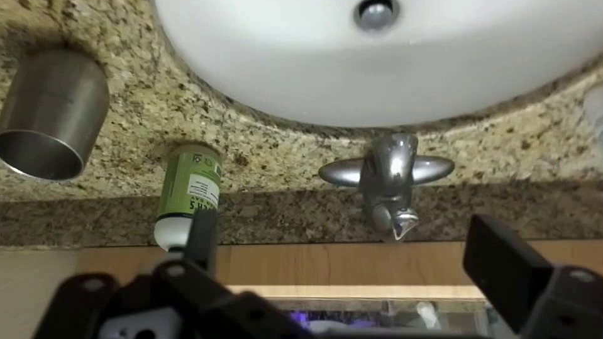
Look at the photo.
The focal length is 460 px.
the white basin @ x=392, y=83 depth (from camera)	49 cm
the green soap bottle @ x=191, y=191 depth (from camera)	52 cm
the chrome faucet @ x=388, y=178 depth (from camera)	46 cm
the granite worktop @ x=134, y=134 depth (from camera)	56 cm
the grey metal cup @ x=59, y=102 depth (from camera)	40 cm
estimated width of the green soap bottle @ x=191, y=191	7 cm
